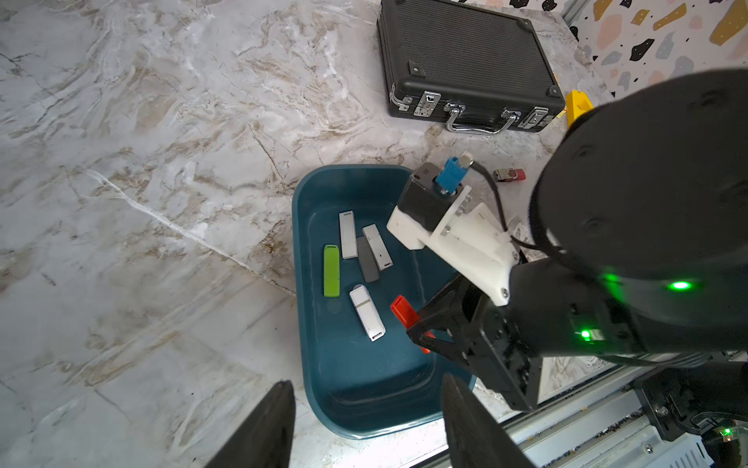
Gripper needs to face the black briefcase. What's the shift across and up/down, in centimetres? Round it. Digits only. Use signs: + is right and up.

[+15, +12]

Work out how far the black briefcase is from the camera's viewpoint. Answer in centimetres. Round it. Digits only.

39

